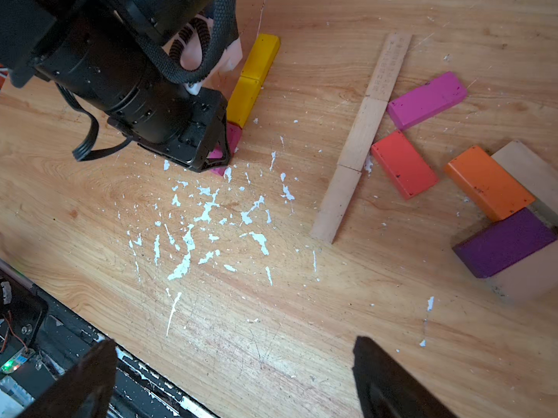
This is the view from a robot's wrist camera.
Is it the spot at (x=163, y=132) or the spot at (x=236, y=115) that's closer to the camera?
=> the spot at (x=163, y=132)
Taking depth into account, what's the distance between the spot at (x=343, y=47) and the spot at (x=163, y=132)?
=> 0.243 m
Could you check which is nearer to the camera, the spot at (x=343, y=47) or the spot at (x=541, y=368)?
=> the spot at (x=541, y=368)
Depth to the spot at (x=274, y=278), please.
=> 0.289 m
